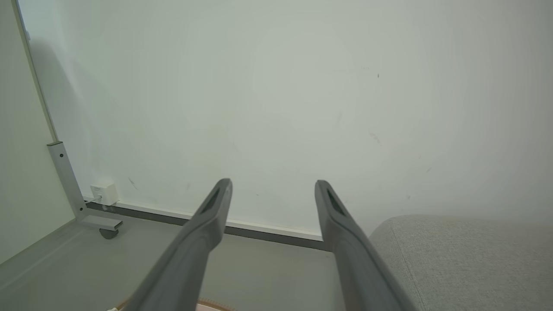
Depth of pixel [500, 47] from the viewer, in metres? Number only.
0.445
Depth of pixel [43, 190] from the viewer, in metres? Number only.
0.681
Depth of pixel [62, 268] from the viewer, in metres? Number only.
0.683
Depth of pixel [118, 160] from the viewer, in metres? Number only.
0.849
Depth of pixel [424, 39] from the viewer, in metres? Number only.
0.479
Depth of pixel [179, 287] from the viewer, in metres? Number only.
0.061
